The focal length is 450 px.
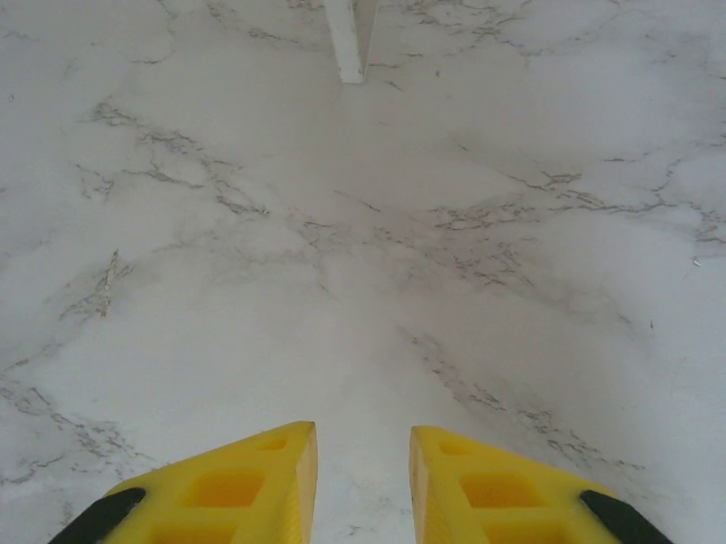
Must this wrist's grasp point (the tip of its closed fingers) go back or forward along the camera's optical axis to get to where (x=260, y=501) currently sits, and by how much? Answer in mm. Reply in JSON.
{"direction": "back", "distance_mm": 32}

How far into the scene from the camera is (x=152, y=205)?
0.227 metres

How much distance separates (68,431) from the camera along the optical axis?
7.81 inches

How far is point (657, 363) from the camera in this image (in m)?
0.182

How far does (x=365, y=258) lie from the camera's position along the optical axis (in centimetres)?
20.8

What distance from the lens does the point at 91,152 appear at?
0.240m

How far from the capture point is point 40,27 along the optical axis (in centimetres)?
27.0

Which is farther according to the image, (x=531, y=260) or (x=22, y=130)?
(x=22, y=130)

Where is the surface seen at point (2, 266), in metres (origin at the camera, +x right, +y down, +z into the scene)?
(-0.184, -0.005, 0.226)

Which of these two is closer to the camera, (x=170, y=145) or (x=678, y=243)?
(x=678, y=243)

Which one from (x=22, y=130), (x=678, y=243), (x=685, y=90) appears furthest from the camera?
(x=22, y=130)

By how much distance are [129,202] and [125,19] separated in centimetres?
12.3

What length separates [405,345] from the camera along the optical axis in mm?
195

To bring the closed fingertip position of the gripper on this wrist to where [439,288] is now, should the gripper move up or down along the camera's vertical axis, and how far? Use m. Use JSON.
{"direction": "up", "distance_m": 0.030}

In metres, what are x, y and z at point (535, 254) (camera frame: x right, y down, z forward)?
(0.078, -0.010, 0.200)

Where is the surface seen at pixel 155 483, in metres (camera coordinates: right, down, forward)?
(-0.030, 0.031, 0.065)

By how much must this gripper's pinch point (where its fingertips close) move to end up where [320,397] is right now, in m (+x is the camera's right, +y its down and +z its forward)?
(-0.019, 0.016, 0.099)

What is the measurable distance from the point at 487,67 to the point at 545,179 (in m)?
0.070

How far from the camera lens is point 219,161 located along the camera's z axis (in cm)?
23.1

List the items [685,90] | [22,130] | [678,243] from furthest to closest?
1. [22,130]
2. [685,90]
3. [678,243]

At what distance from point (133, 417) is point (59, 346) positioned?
0.174 ft

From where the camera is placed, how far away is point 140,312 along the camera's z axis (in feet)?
0.693

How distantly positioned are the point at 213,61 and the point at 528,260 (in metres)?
0.201

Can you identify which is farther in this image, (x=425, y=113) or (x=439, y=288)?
(x=425, y=113)

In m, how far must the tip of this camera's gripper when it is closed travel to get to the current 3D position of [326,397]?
0.101

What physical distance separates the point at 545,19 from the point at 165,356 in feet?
0.845

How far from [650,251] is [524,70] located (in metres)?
0.109
